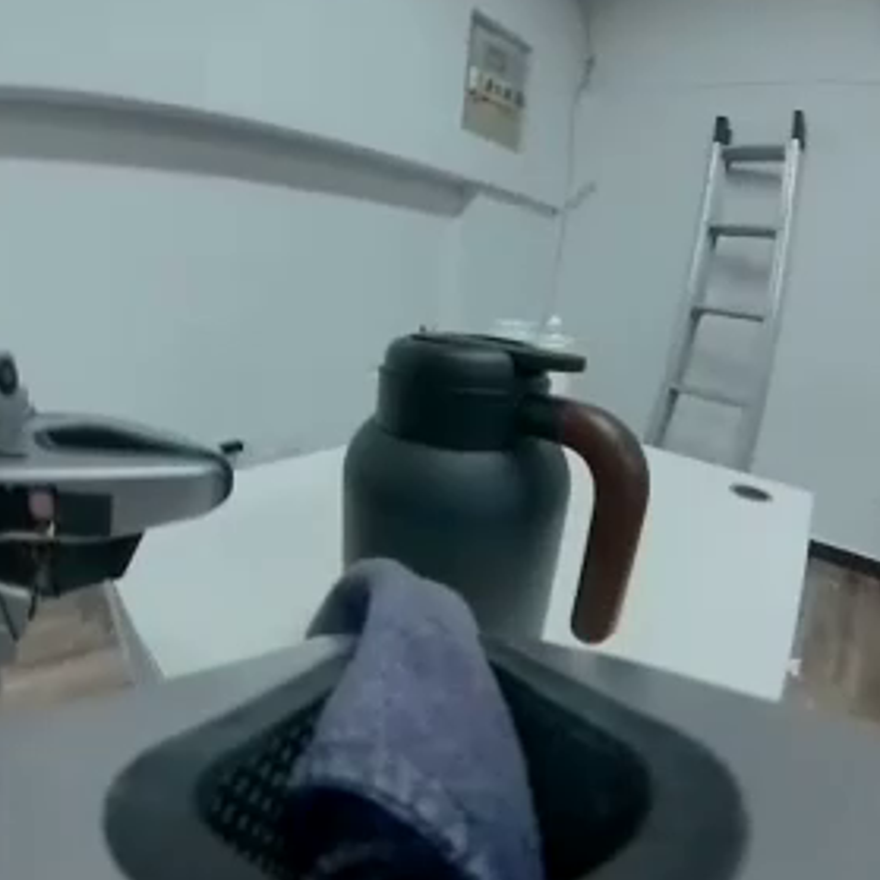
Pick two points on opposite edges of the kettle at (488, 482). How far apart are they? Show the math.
Physical span ≈ 14.7 cm
Edge pixels: (351, 448), (641, 521)
Apparent span = √((641 - 351)² + (521 - 448)²) = 299 px
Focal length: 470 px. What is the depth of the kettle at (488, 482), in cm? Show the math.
Depth = focal length · physical span / apparent span = 470 · 14.7 / 299 = 23.1 cm
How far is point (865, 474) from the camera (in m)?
1.653
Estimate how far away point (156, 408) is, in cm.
143.5
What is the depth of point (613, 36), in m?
2.180
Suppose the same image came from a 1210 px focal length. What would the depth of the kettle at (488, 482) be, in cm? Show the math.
Depth = focal length · physical span / apparent span = 1210 · 14.7 / 299 = 59.5 cm
